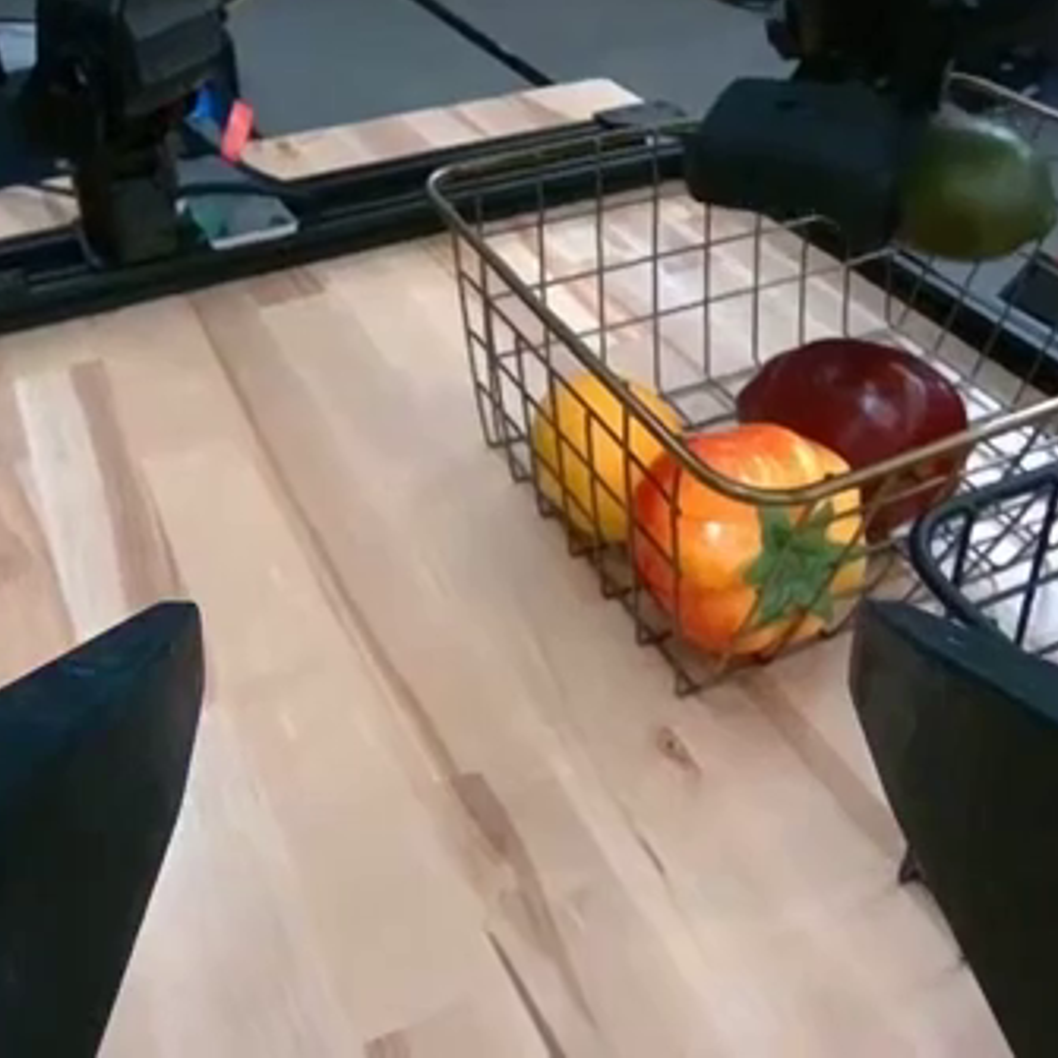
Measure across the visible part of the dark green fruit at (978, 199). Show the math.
Physical size ≈ 4.9 cm
Edges: (963, 257), (1000, 123)
Size in the image = √((1000 - 963)² + (257 - 123)²) = 139 px
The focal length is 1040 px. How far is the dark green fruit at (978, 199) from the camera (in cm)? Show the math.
Distance = focal length × physical size / size in the image = 1040 × 4.9 / 139 = 36.7 cm
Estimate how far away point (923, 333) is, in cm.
52.9
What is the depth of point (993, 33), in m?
0.339
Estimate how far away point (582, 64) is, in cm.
317.4
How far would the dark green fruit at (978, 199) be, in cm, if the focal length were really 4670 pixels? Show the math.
Distance = focal length × physical size / size in the image = 4670 × 4.9 / 139 = 164.6 cm
